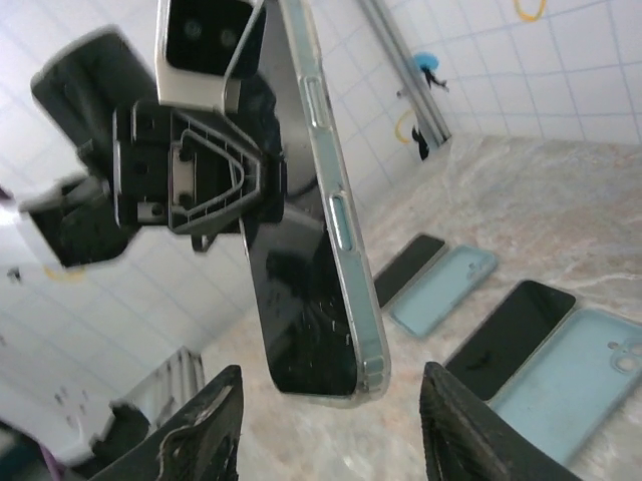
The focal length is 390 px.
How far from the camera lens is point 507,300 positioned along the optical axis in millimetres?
441

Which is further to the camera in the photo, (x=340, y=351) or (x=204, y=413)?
(x=340, y=351)

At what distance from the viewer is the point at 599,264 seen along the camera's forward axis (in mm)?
417

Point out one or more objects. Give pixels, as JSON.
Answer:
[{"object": "clear phone case", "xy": [343, 235]}]

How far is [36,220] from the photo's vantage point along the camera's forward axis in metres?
0.285

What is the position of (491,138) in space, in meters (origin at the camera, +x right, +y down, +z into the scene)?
(0.315, -0.194, 0.740)

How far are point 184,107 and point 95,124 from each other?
3.88 inches

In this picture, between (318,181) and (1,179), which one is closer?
(318,181)

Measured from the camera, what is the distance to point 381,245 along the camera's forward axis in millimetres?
689

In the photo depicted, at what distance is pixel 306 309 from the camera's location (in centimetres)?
13.6

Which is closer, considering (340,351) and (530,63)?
(340,351)

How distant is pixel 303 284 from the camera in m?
0.137

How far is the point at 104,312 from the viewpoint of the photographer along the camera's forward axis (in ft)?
2.457

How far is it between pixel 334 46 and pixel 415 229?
40.2 centimetres

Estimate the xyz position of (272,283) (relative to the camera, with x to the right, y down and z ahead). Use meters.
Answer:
(-0.022, 0.017, 0.162)

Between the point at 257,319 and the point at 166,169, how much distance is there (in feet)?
1.886

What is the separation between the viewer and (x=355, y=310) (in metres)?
0.112

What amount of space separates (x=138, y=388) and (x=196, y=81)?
2.585 feet
